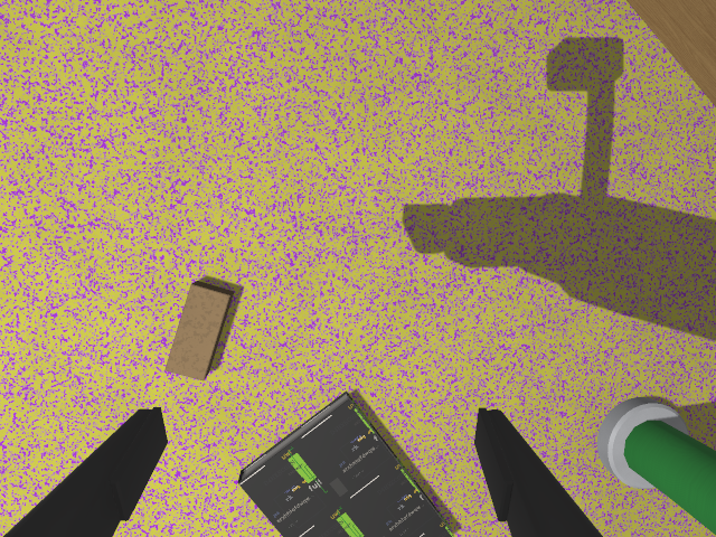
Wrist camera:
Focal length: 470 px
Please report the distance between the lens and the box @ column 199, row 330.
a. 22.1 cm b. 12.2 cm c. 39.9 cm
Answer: c
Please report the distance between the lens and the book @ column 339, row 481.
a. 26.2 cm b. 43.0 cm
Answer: b
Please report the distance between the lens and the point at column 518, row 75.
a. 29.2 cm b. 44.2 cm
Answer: b
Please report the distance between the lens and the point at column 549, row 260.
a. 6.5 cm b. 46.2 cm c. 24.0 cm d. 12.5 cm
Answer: b
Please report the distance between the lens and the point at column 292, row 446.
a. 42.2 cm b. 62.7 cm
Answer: a
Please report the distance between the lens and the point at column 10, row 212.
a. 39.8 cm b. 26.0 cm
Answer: a
